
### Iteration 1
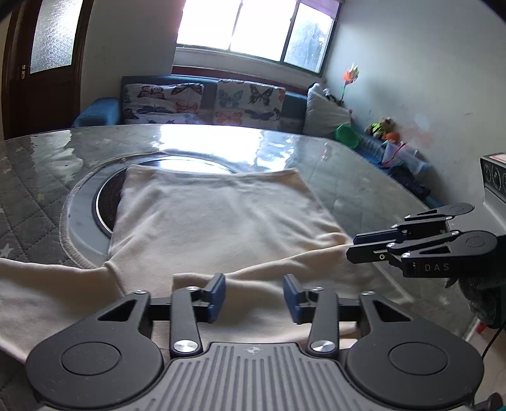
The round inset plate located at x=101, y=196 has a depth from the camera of 268 millimetres.

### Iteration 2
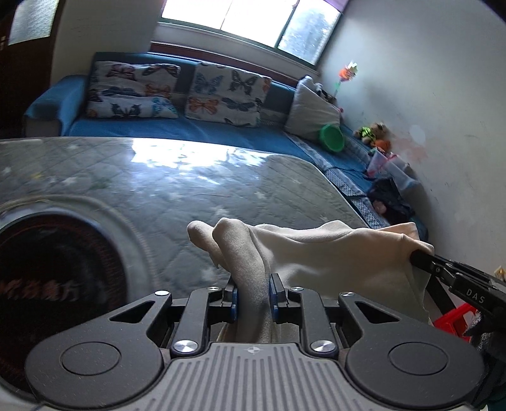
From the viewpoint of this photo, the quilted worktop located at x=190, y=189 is 369 millimetres away.
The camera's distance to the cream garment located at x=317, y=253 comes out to 194 millimetres.
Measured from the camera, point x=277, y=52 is 2202 millimetres away.

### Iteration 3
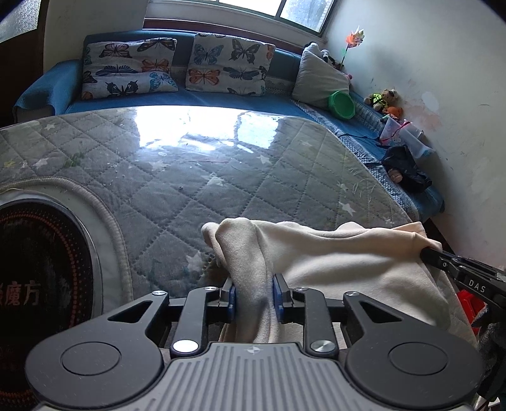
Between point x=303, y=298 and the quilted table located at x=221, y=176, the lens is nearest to point x=303, y=298.
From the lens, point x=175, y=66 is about 1265 millimetres away.
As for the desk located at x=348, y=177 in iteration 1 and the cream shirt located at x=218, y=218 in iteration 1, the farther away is the desk.
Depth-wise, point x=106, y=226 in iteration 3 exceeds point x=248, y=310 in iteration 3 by 66 millimetres.
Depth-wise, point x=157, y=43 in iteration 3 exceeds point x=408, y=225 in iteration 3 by 820 millimetres.
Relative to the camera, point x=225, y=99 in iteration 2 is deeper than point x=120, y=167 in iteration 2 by 1199 millimetres.
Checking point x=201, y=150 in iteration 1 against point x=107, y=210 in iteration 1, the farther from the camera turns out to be point x=201, y=150 in iteration 1.
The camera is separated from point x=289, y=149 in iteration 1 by 571 millimetres.
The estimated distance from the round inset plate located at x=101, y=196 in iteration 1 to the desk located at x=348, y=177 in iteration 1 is 497 millimetres.
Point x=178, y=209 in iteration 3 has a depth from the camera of 239 millimetres.
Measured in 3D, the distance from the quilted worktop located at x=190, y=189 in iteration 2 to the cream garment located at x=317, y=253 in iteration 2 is 247 millimetres.
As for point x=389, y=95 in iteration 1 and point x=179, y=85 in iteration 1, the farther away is point x=389, y=95 in iteration 1.
